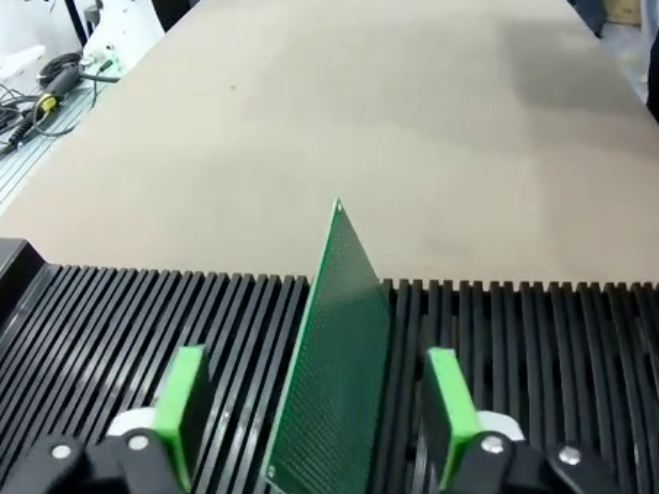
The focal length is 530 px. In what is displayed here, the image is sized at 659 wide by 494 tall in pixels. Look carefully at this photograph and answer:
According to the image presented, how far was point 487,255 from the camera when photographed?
0.310 m

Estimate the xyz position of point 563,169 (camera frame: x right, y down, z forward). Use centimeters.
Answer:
(17.2, -5.5, 35.8)

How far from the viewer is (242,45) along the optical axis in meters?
0.638

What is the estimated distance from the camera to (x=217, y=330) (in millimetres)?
271

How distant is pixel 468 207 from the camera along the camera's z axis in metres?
0.344

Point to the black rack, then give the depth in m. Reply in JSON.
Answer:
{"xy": [570, 344], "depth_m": 0.233}

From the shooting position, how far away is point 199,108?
52.2cm

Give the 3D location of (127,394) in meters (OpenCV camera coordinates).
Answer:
(-0.102, 0.075, 0.246)

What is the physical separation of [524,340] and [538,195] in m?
0.137

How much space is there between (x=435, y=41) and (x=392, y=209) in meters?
0.296

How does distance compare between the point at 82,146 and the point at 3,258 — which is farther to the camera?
the point at 82,146

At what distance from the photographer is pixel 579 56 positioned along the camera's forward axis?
0.491 metres

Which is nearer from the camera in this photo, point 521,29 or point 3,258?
point 3,258

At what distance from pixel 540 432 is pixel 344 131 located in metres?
0.303

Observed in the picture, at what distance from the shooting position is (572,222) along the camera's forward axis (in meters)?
0.317

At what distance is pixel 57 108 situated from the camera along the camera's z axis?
945mm

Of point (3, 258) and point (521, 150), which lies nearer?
point (3, 258)

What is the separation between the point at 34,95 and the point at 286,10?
0.717 m
